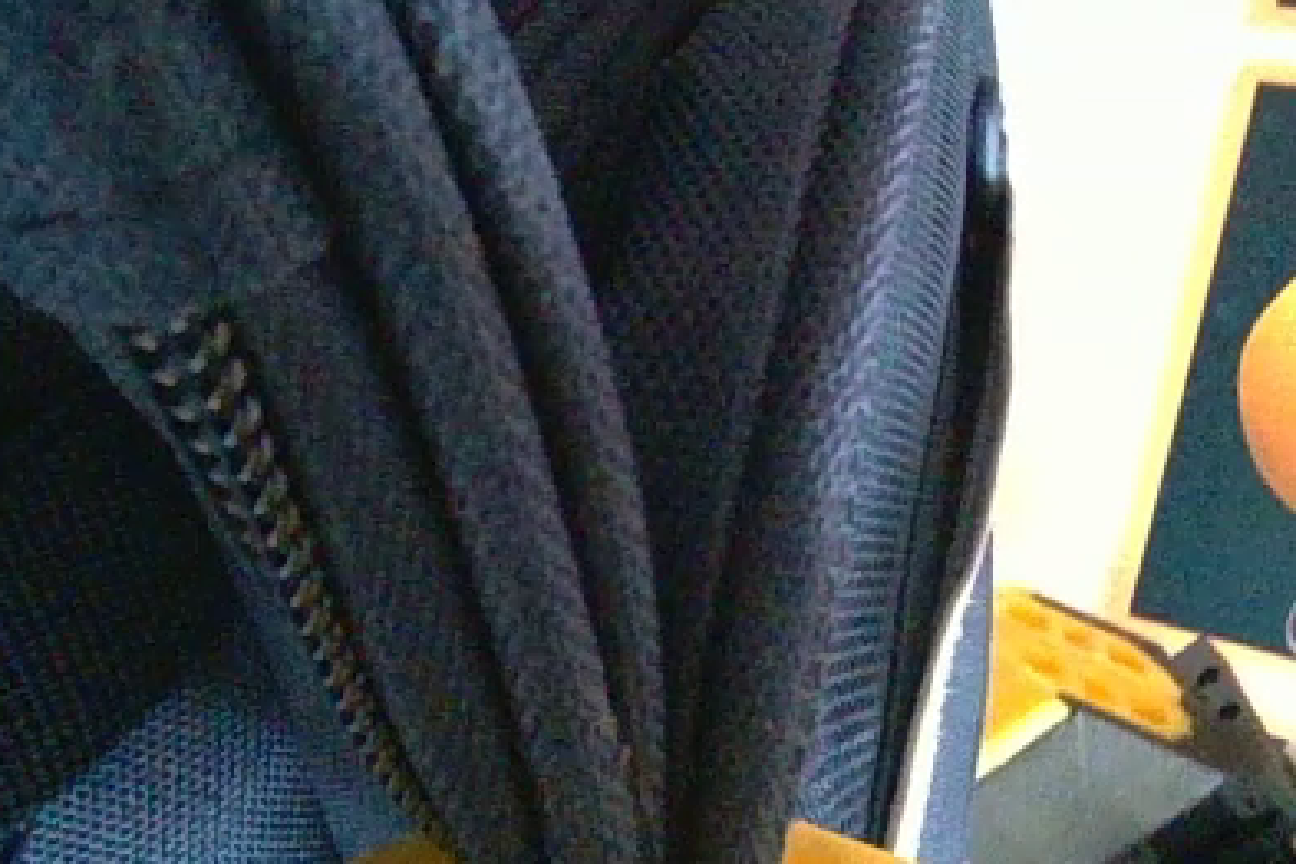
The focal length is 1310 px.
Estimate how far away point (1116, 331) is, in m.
0.741
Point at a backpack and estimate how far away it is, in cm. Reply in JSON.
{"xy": [278, 232], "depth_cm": 6.6}
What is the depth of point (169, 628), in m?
0.103
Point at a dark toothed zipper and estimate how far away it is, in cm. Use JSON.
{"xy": [196, 370], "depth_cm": 6.9}
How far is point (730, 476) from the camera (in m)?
0.083
